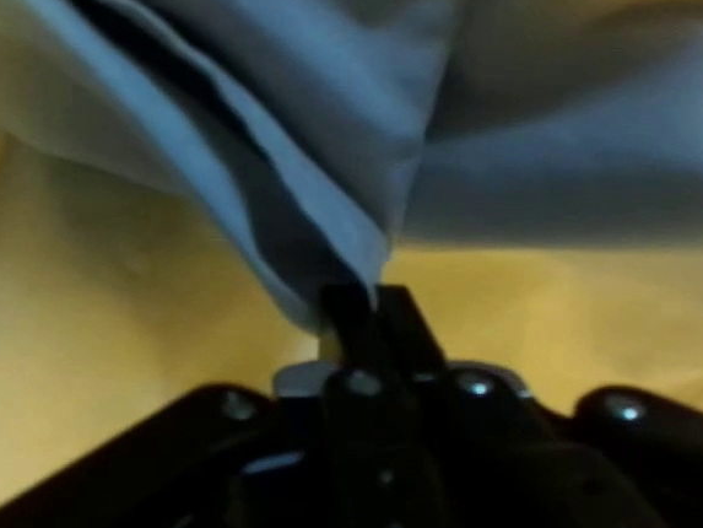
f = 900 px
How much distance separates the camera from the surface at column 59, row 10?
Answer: 136 millimetres
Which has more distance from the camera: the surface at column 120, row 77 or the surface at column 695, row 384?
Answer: The surface at column 695, row 384
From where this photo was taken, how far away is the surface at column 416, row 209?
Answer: 184 millimetres
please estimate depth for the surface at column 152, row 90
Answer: 144 millimetres
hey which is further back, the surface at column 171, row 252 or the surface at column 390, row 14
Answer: The surface at column 171, row 252
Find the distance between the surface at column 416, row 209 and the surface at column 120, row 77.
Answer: 68 millimetres
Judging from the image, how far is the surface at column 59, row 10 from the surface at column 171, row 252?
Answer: 61 millimetres
